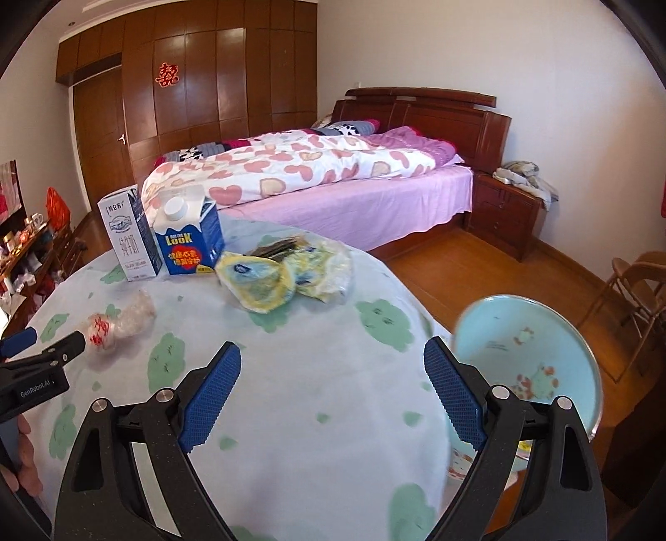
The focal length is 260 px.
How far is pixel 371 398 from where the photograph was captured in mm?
169

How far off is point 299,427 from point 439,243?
164.1cm

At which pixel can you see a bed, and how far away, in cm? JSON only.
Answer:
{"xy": [333, 183], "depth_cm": 109.5}

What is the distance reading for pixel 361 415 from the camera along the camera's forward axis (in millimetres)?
159

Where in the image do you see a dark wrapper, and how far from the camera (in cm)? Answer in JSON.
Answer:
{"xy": [279, 248], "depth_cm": 31.3}

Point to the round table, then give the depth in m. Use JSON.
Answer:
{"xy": [326, 353], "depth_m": 0.205}

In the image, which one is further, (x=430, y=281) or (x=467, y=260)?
(x=467, y=260)

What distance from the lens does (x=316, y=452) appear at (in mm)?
137

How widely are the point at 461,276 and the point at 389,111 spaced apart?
1.769 m

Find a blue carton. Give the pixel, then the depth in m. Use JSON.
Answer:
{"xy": [190, 241], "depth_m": 0.290}

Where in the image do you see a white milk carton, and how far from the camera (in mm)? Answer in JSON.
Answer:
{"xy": [129, 237], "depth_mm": 265}

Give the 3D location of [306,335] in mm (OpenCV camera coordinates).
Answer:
(-20, 55, 224)

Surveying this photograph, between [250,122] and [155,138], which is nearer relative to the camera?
[155,138]

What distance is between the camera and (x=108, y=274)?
30.0 cm

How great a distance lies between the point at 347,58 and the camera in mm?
2428

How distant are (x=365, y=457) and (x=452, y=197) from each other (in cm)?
166.3

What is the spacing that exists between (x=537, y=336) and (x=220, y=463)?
15.60 inches

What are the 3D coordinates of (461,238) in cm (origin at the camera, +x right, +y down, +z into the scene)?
(94.2, -24.9, 165.9)

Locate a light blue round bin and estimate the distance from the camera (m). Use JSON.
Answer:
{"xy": [529, 362], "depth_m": 0.282}

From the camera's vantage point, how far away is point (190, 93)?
7.254ft

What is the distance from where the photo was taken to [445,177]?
4.499 feet

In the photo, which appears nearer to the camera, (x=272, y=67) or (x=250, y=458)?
(x=250, y=458)

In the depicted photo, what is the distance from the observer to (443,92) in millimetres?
1618
